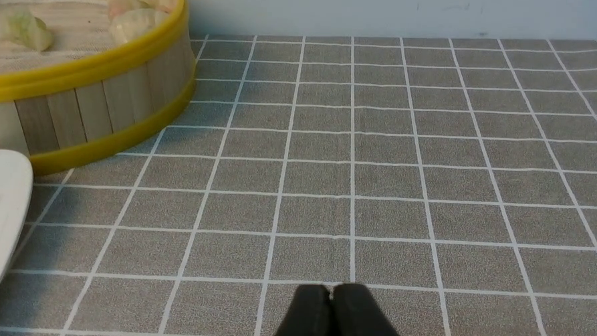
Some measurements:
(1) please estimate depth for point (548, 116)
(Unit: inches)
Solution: About 18.7 inches
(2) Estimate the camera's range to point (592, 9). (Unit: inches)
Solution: About 22.7 inches
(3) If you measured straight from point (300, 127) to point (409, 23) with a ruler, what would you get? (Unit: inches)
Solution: About 8.0 inches
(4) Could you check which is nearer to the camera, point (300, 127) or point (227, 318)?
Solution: Point (227, 318)
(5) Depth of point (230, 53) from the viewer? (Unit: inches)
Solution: About 22.2 inches
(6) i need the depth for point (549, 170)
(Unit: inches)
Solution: About 16.4 inches
